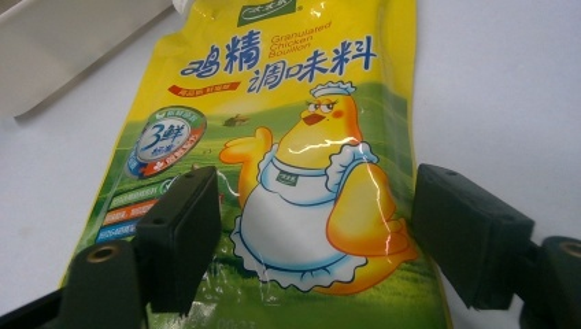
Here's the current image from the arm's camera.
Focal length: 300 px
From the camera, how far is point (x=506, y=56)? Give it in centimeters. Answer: Close to 12.7 cm.
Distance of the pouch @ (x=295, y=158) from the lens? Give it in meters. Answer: 0.105 m.
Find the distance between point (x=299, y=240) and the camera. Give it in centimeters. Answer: 9.0 cm, roughly.
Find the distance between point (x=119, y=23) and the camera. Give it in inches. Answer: About 7.9 in.
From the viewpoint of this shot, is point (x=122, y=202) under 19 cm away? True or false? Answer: True
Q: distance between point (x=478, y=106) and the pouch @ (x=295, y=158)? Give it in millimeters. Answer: Close to 79 mm.
